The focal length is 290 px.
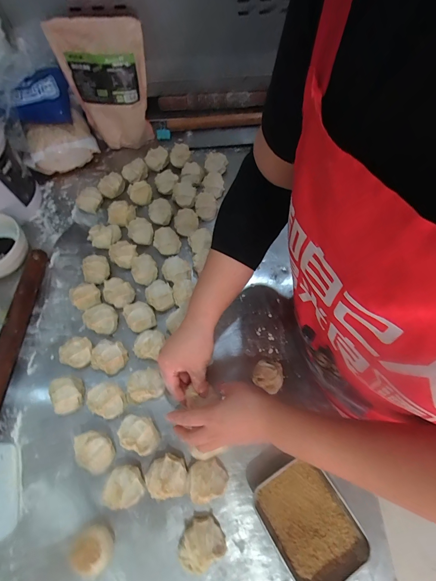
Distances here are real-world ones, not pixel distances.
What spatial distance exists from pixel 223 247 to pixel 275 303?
19.3cm

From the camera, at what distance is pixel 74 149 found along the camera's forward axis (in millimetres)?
685

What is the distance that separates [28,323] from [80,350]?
0.14 meters

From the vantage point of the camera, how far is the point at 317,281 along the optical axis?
0.25 metres

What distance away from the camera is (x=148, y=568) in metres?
0.39

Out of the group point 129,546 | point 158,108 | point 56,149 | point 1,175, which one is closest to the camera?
point 129,546

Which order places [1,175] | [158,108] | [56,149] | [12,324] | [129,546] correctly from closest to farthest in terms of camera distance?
[129,546]
[12,324]
[1,175]
[56,149]
[158,108]

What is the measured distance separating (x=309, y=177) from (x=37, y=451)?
1.790 feet

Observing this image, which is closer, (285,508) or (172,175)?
(285,508)

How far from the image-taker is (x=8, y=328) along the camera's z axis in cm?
50.9

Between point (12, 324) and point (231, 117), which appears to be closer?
point (12, 324)

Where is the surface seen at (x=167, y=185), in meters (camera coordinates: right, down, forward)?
(-0.117, -0.242, 0.680)

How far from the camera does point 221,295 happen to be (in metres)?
0.38

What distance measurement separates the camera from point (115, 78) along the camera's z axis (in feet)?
2.10

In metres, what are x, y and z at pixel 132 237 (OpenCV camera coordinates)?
(-0.179, -0.110, 0.610)

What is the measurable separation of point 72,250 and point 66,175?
238 millimetres

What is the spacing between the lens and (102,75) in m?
0.64

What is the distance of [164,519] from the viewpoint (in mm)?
408

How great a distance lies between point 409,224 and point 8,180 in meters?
0.70

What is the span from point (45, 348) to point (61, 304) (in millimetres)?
89

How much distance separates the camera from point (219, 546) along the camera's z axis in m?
0.37

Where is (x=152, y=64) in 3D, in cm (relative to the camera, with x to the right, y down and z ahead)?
(-16.1, -55.8, 73.6)
